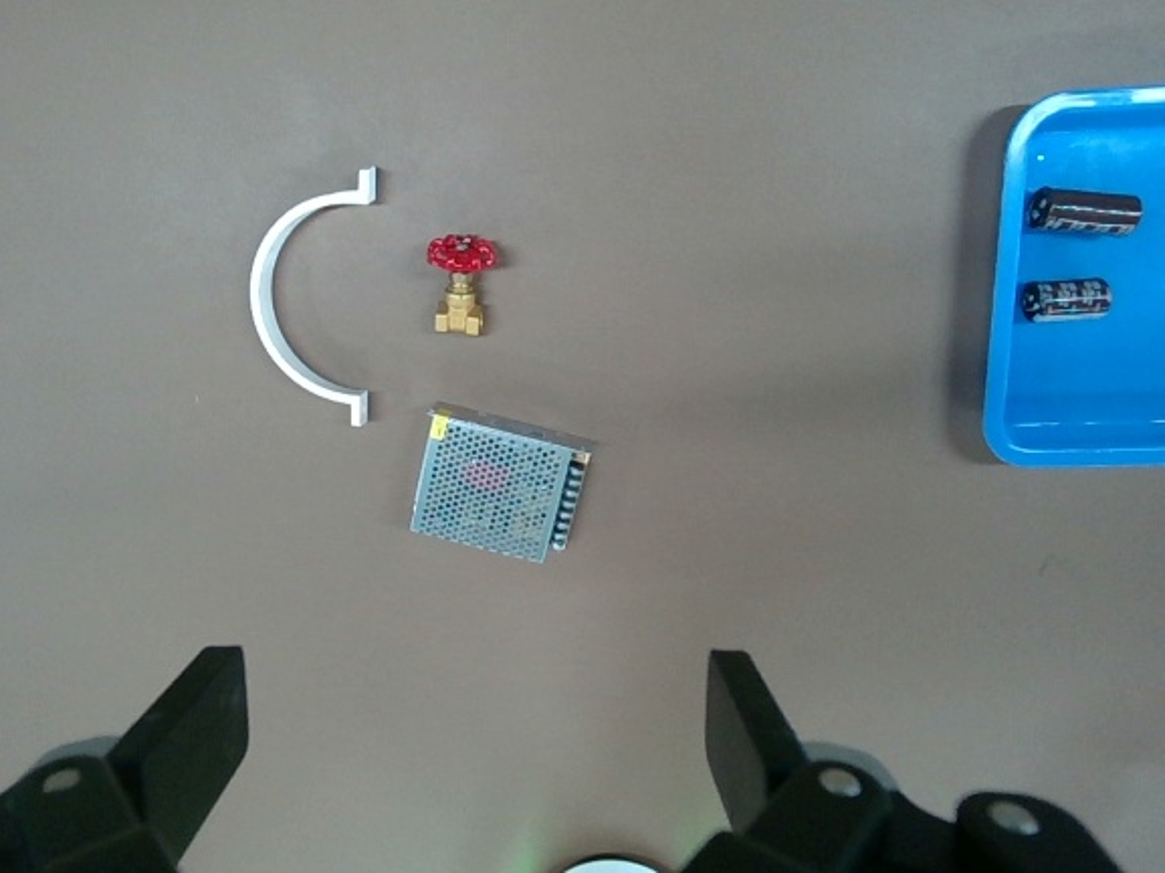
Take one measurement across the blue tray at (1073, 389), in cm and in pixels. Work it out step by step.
Physical size ~ 26.4 cm
Opposite edges: (1074, 91), (1074, 465)
Apparent size = 465 - 91 = 374 px
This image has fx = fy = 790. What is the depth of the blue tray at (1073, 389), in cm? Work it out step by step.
Distance = focal length * physical size / apparent size = 790 * 26.4 / 374 = 55.8 cm
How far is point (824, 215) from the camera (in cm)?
58.0
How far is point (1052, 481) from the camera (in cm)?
61.2
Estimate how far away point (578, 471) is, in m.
0.618
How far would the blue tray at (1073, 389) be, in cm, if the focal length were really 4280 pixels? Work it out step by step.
Distance = focal length * physical size / apparent size = 4280 * 26.4 / 374 = 302.1 cm
